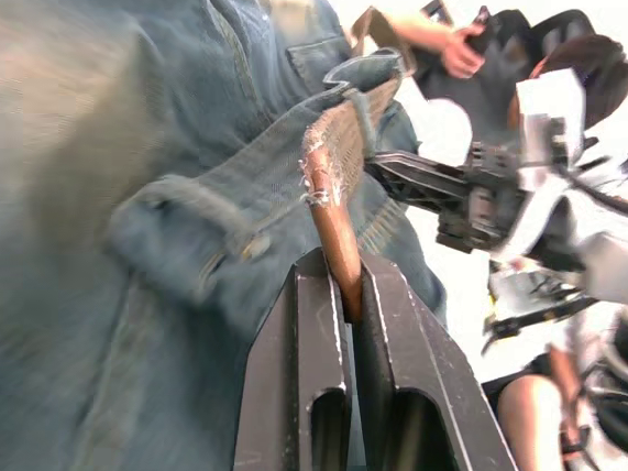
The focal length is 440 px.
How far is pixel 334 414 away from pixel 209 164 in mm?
167

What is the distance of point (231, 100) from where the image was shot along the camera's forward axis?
237 millimetres

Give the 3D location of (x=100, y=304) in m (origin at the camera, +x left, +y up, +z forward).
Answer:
(0.070, -0.022, 0.140)

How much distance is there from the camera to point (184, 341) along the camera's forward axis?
15.3 cm

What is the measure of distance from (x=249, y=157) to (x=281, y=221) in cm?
5.0

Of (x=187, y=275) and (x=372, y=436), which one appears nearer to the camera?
(x=372, y=436)

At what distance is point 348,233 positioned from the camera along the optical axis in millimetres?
82

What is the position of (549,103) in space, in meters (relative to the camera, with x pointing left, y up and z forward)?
(-0.118, 0.066, 0.219)

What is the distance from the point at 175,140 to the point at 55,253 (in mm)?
81

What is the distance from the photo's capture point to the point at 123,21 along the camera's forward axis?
18.9 cm

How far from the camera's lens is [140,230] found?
0.500 ft

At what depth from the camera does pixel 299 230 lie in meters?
0.19

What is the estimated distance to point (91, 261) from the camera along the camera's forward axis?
0.471 feet

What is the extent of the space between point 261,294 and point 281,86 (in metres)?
0.17

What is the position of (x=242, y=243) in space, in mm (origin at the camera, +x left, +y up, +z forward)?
(28, -3, 169)

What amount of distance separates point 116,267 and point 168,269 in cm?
1.8

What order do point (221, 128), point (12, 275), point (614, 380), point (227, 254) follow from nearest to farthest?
point (12, 275) → point (227, 254) → point (221, 128) → point (614, 380)

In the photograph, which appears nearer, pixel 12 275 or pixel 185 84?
pixel 12 275

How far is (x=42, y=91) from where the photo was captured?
14.6 centimetres

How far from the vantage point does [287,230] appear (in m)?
0.19

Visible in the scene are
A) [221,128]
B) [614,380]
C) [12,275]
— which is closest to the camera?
[12,275]

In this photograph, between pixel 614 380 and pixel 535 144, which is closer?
pixel 535 144

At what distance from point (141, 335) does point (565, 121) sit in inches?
8.40
